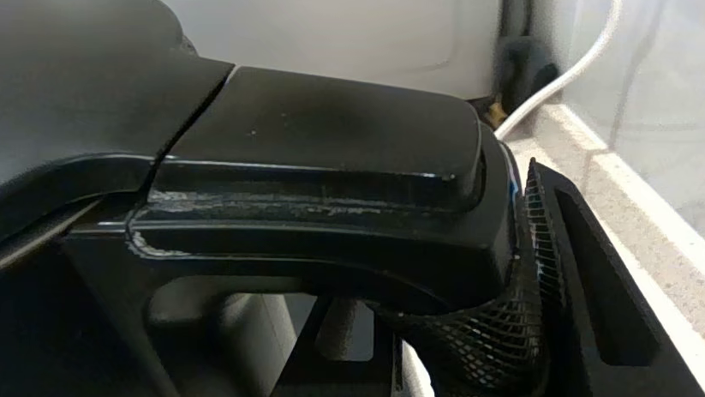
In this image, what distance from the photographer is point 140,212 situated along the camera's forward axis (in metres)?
0.074

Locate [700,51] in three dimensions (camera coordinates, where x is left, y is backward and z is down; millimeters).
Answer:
(-207, -308, -88)

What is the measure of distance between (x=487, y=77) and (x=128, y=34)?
0.458 meters

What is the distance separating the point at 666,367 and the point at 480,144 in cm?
4.0

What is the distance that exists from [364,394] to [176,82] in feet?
0.178

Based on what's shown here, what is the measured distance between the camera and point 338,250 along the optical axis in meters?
0.070

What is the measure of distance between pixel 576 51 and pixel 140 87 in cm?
41.8

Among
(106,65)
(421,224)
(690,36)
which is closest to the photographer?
(421,224)

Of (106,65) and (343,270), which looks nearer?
(343,270)

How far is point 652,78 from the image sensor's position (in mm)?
353

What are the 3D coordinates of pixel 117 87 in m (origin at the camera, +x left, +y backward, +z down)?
(0.034, -0.089, -0.016)

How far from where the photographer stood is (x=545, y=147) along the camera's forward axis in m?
0.486

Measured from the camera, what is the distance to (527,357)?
0.079m

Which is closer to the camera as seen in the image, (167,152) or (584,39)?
(167,152)

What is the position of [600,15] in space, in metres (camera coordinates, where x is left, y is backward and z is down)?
(-0.185, -0.396, -0.136)

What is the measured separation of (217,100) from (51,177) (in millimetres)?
24

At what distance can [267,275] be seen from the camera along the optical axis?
0.076m

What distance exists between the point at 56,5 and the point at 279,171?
0.241 ft

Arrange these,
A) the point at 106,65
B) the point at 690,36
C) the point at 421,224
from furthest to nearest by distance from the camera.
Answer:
the point at 690,36 > the point at 106,65 > the point at 421,224

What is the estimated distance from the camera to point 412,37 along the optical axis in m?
0.481

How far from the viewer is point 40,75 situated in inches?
3.61

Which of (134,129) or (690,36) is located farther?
(690,36)

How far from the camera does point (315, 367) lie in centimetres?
8.2
